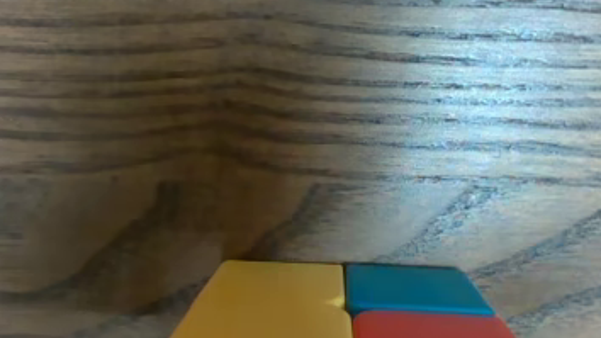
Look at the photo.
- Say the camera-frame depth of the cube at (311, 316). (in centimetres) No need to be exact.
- 8 centimetres
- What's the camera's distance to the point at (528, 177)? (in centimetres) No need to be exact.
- 11 centimetres
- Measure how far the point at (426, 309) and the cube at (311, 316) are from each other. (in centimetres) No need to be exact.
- 2 centimetres
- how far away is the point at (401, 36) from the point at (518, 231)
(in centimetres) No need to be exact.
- 5 centimetres
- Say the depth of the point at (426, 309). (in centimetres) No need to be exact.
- 9 centimetres
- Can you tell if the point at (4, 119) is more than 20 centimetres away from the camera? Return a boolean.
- False
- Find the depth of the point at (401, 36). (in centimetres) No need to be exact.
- 11 centimetres
